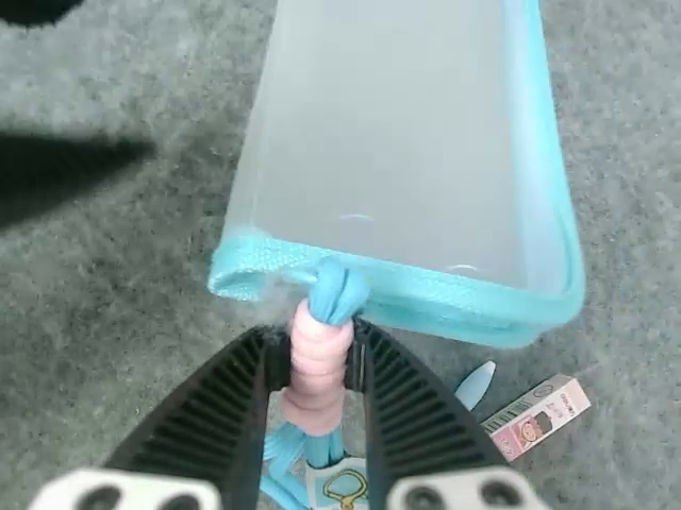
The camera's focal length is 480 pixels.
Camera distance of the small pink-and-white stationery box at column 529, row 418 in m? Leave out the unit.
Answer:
0.225
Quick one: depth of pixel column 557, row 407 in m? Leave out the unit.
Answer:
0.228
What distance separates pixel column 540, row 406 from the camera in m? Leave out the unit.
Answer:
0.227
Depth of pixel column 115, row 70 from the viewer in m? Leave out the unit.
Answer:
0.222
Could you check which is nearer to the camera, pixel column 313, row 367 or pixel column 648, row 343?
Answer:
pixel column 313, row 367
